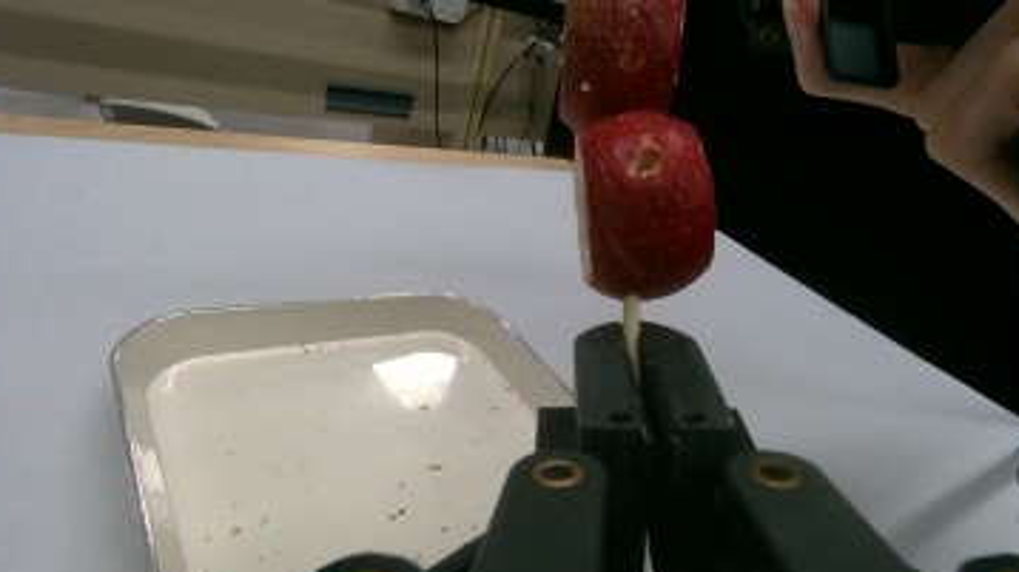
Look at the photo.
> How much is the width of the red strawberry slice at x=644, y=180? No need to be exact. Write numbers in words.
Two centimetres.
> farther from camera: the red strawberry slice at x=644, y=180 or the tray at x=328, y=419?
The tray.
